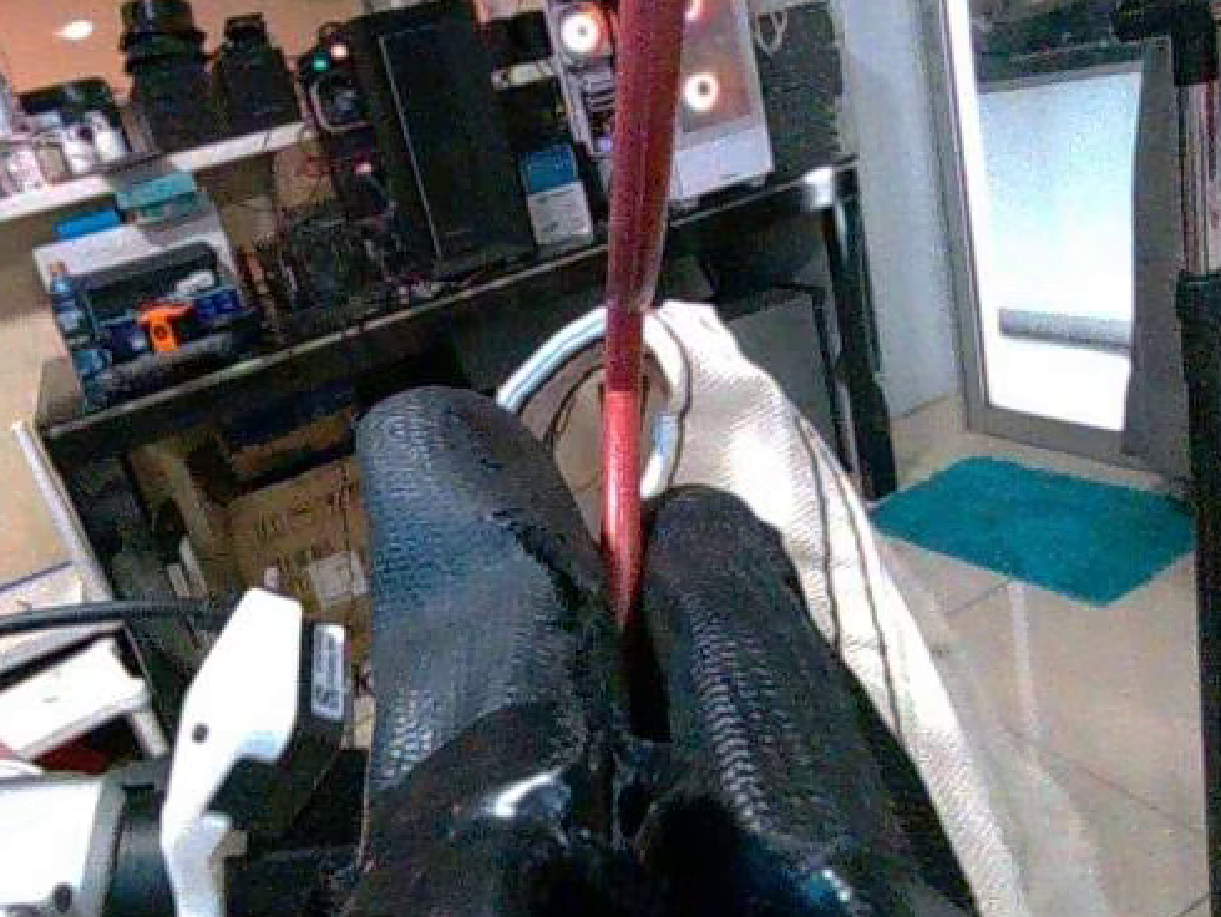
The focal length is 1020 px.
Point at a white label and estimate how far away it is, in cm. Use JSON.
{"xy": [327, 686], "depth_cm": 22.7}
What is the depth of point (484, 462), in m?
0.077
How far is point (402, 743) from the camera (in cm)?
6.1
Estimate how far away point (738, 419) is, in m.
0.110
